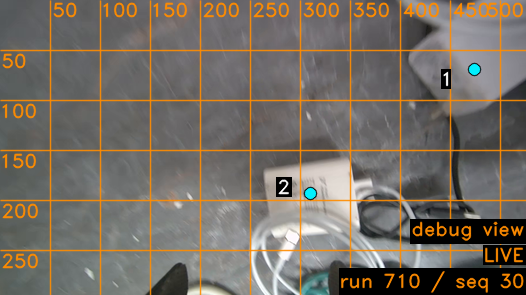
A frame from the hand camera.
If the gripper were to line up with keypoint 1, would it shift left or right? right
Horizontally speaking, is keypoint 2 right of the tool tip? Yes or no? yes
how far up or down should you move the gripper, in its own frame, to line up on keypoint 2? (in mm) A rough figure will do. up by 11 mm
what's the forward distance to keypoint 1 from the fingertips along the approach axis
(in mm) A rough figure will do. about 55 mm
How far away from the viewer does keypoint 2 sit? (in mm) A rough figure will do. about 135 mm
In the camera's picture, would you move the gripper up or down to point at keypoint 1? up
